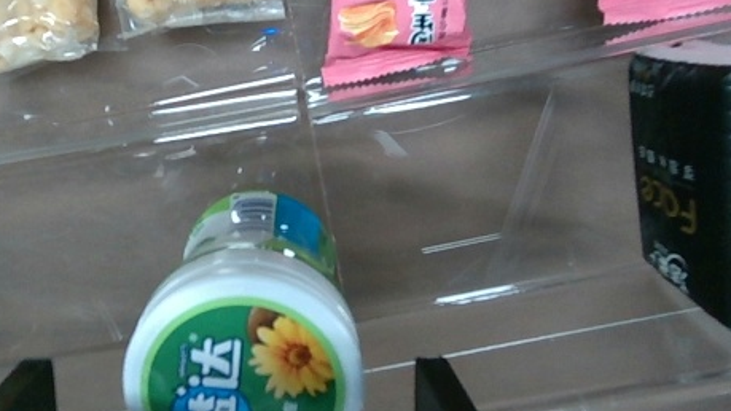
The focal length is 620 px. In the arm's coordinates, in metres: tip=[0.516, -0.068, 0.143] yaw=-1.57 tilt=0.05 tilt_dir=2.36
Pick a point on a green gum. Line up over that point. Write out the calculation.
Green gum: pixel (246, 371)
Spot straight below the gripper: (240, 364)
Offset right in the picture ≈ 0.003 m
Offset up in the picture ≈ 0.008 m
Picture right, in the arm's axes = (cos(yaw), sin(yaw)) = (cos(-1.57), sin(-1.57)) = (0.001, -1.000)
Picture up, in the arm's axes = (-sin(yaw), cos(yaw)) = (1.000, 0.001)
Move = offset right · picture right + offset up · picture up = 0.003 · (0.001, -1.000) + 0.008 · (1.000, 0.001) = (0.008, -0.003) m
Target = tip + move = (0.516, -0.068) + (0.008, -0.003) = (0.524, -0.071) m
Length of the move = √(0.008² + (-0.003)²) = 0.009 m
Lined up before the move (within 0.02 m)? 0.009 < 0.02, so yes
